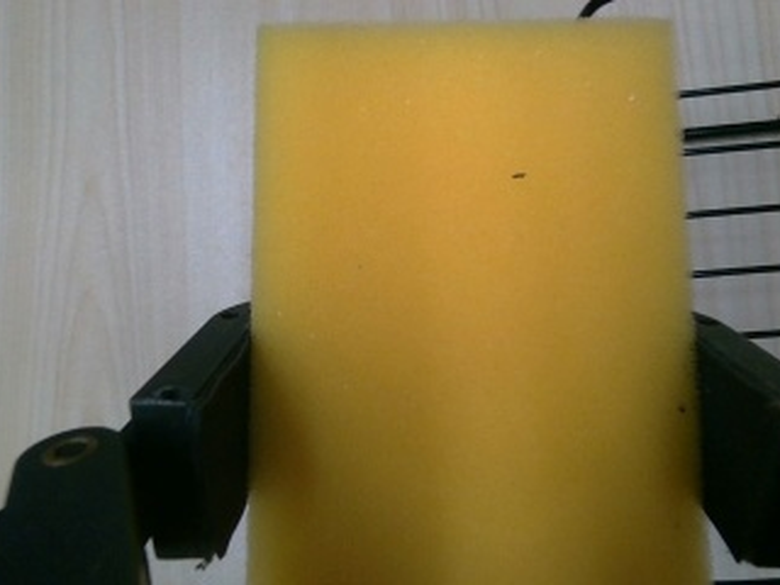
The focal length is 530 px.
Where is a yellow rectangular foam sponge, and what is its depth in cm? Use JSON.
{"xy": [476, 418], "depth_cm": 7.8}
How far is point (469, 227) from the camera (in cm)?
7.9
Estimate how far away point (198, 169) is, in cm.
19.8
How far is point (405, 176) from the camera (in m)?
0.080
